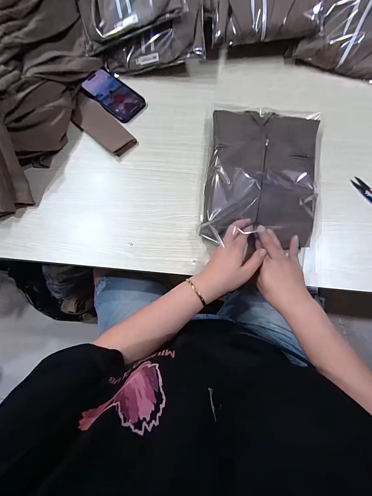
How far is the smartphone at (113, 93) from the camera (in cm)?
59.3
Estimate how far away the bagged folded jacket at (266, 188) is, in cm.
50.2
